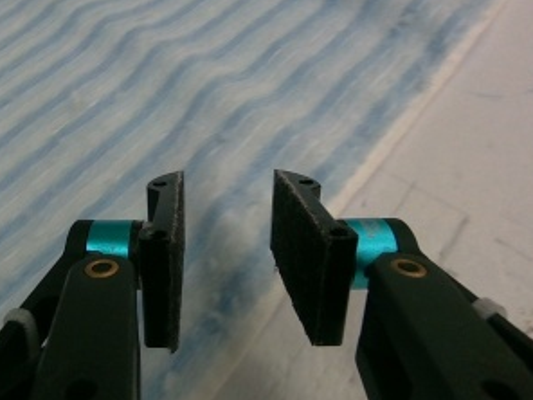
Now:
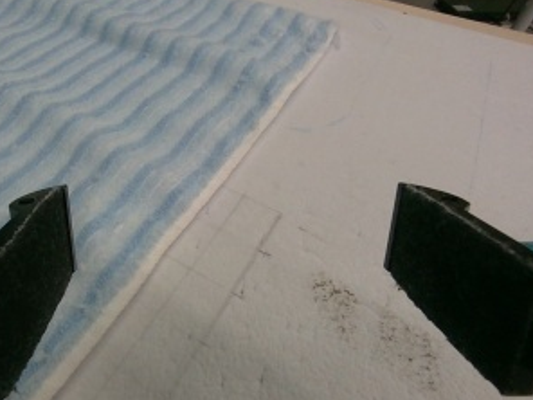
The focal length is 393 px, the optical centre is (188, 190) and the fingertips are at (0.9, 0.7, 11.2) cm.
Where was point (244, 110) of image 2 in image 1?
[408, 63]
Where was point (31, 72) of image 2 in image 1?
[134, 1]
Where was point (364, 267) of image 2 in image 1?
out of view
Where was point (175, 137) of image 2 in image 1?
[317, 94]
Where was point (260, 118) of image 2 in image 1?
[432, 75]
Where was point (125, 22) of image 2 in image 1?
out of view
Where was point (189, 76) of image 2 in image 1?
[331, 13]
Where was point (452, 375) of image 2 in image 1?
out of view
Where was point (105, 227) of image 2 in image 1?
[237, 208]
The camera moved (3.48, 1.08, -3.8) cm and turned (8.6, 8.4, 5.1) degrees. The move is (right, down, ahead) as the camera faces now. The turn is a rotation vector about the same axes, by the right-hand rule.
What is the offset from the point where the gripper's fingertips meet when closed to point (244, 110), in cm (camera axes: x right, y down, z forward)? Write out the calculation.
Same point in image 1: (408, 63)
Lens distortion: small
With the camera's turn undone = (408, 63) rotated by (-8.6, -8.4, -5.1) degrees = (323, 117)
Disparity in x = 323 - 244 = 79 px
Pixels from centre = 323 - 188 = 135 px
Depth = (focal length * move right - pixels from centre * move ahead) / disparity = (393 * 3.48 - 135 * (-3.8)) / 79 = (1367.64 - (-513)) / 79 = 1880.64 / 79 = 23.8 cm
Right of the camera = (x - centre x) * depth / focal length = (244 - 188) * 23.8 / 393 = 3.4 cm
Down from the camera = (y - centre y) * depth / focal length = (110 - 190) * 23.8 / 393 = -4.8 cm
From the fingertips = (right, down, depth) - fingertips = (3.4, -4.8, 23.8) - (0.9, 0.7, 11.2) = (2.5, -5.5, 12.6) cm
Would the fingertips close on that exact spot? no
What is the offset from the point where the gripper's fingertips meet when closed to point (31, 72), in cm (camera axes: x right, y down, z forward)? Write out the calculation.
Same point in image 1: (134, 1)
Lens distortion: small
With the camera's turn undone = (134, 1) rotated by (-8.6, -8.4, -5.1) degrees = (65, 72)
Disparity in x = 65 - 31 = 34 px
Pixels from centre = 65 - 188 = -123 px
Depth = (focal length * move right - pixels from centre * move ahead) / disparity = (393 * 3.48 - (-123) * (-3.8)) / 34 = (1367.64 - 467.4) / 34 = 900.24 / 34 = 26.5 cm
Right of the camera = (x - centre x) * depth / focal length = (31 - 188) * 26.5 / 393 = -10.6 cm
Down from the camera = (y - centre y) * depth / focal length = (72 - 190) * 26.5 / 393 = -8.0 cm
From the fingertips = (right, down, depth) - fingertips = (-10.6, -8.0, 26.5) - (0.9, 0.7, 11.2) = (-11.5, -8.7, 15.3) cm
Would the fingertips close on that exact spot? no
